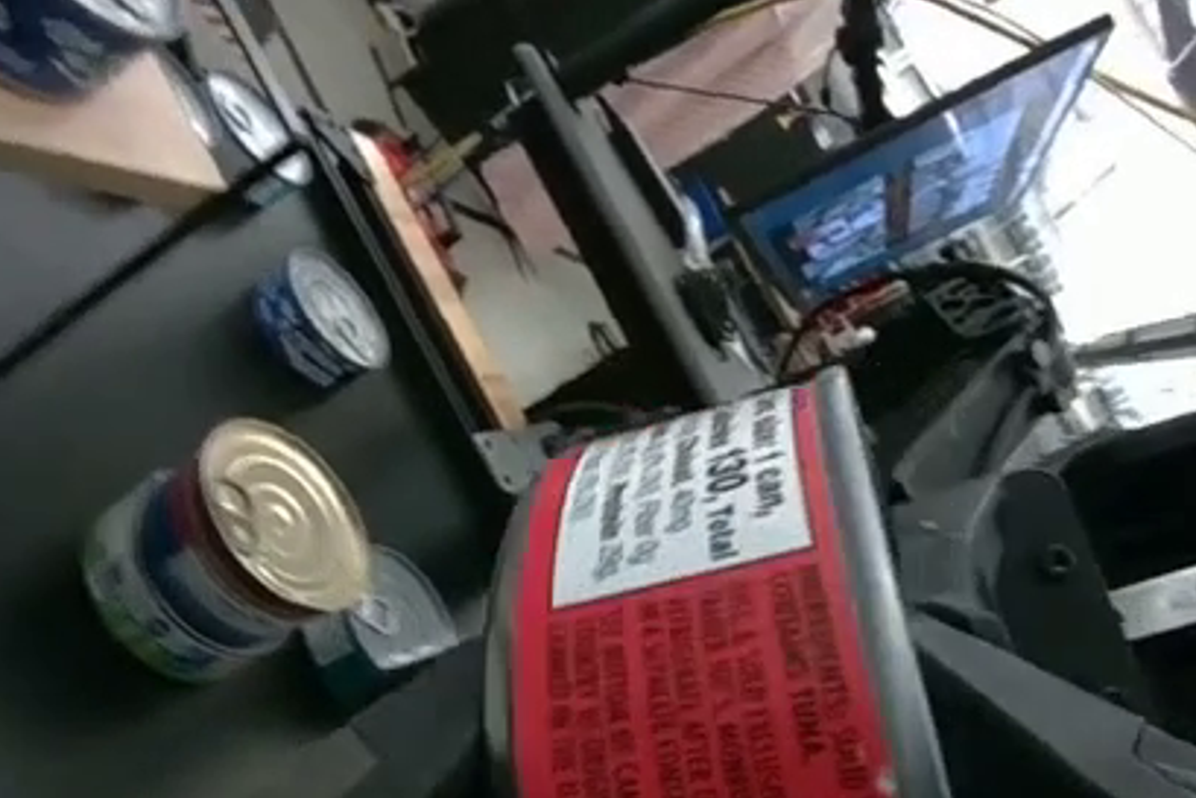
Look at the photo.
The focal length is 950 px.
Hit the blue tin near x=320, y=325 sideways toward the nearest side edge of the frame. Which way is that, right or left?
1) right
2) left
2) left
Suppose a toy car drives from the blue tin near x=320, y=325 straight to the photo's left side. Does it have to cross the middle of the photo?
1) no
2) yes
1) no
